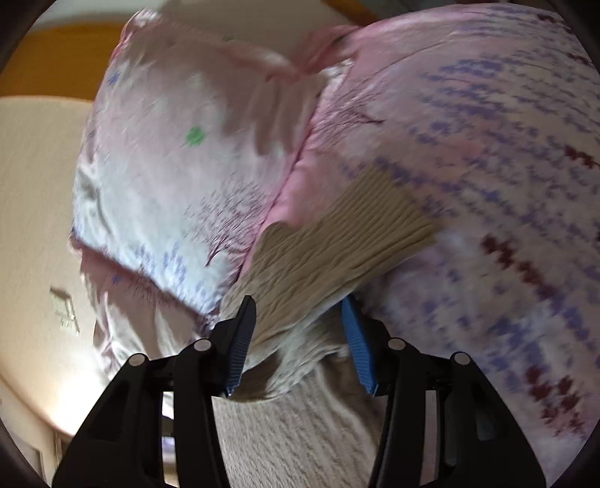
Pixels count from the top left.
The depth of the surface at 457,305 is 8.6 cm.
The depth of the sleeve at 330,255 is 13.7 cm.
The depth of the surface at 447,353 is 8.3 cm.
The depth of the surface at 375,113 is 16.6 cm.
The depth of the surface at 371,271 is 11.7 cm.
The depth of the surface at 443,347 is 8.6 cm.
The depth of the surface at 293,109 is 25.1 cm.
